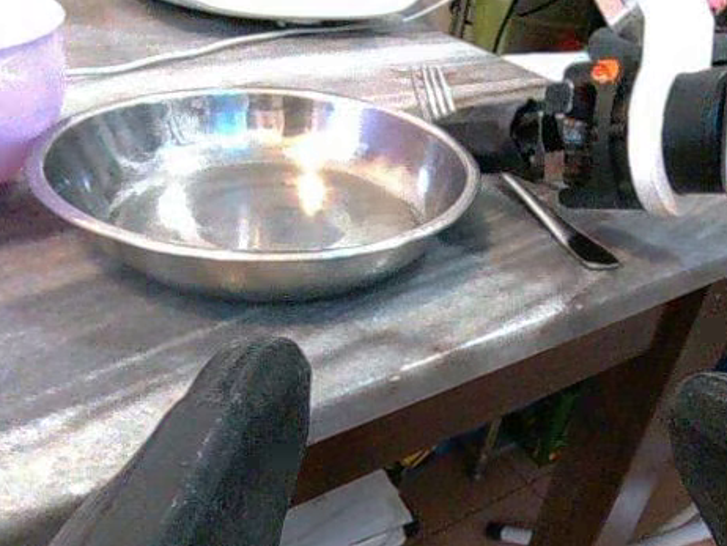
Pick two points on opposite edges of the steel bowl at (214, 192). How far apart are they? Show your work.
Real size ≈ 14.5 cm
Edges: (31, 185), (471, 202)
Apparent size = sqrt((471 - 31)^2 + (202 - 185)^2) = 440 px
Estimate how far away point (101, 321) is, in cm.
20.0
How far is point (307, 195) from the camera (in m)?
0.273
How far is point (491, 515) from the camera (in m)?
1.039
